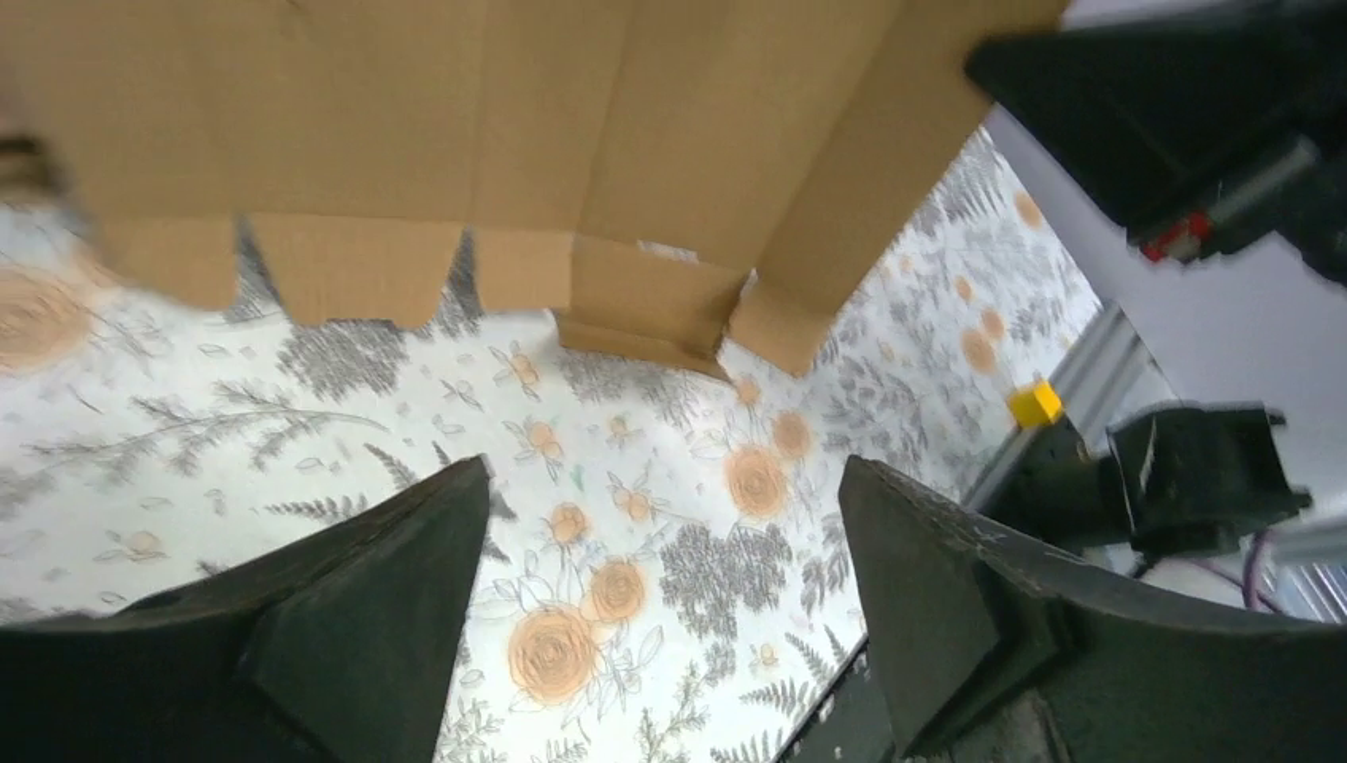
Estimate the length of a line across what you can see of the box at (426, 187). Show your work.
Actual size ≈ 31.6 cm
Edge pixels: (75, 187), (930, 187)
Apparent size = 930 − 75 = 855 px
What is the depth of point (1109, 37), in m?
0.21
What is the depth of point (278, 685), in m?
0.07
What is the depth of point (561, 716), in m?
0.29
